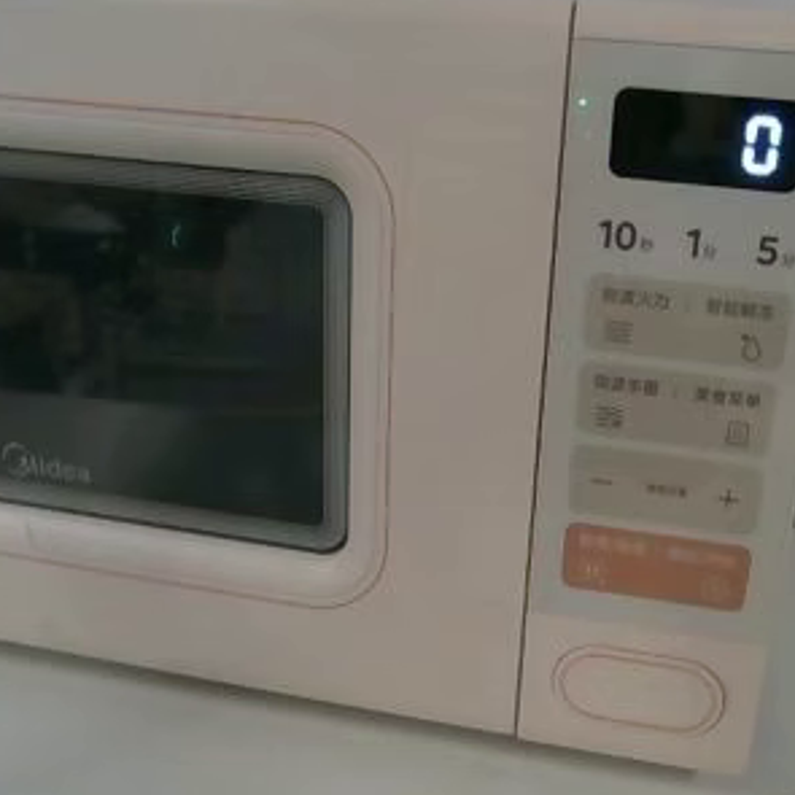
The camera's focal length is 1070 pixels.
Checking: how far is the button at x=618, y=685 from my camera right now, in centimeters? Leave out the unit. 35.9
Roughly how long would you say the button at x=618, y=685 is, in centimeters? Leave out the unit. 5.8
